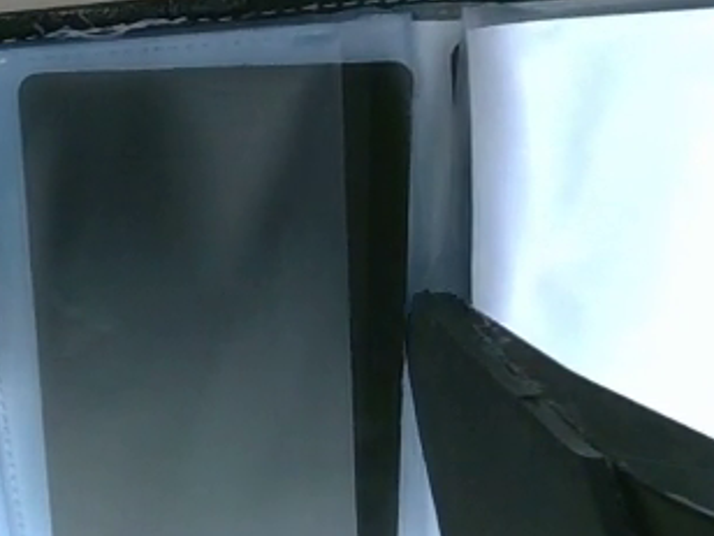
[request] what depth is pixel [573, 5] at
[reply] The depth is 13.8 centimeters.
[request] how about pixel [158, 207], is it farther than 6.8 centimeters from the camera
[reply] Yes
[request] Q: distance between pixel [295, 98] and pixel [239, 212]?
[reply] It's about 1.8 centimeters.
[request] What is the distance between the camera and pixel [239, 212]?
[reply] About 14.1 centimeters.
[request] Distance of pixel [277, 481] from the lens?
[reply] Somewhere near 15.8 centimeters.
[request] Pixel [202, 165] — depth?
[reply] About 13.8 centimeters from the camera.
